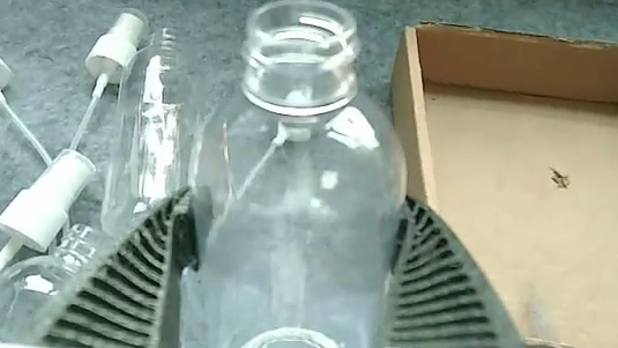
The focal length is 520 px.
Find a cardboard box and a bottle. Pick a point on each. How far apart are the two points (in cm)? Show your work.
Cardboard box: at (514, 123), depth ≈ 28.6 cm
Bottle: at (150, 158), depth ≈ 25.6 cm
Offset across the image ≈ 19.3 cm
Depth offset = 28.6 - 25.6 = 3.0 cm
Straight-line distance = sqrt(offset across the image^2 + depth offset^2) = sqrt(19.3^2 + 3.0^2) = 19.5 cm
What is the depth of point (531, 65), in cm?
28.4
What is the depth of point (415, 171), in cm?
22.5
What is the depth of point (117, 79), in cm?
28.3
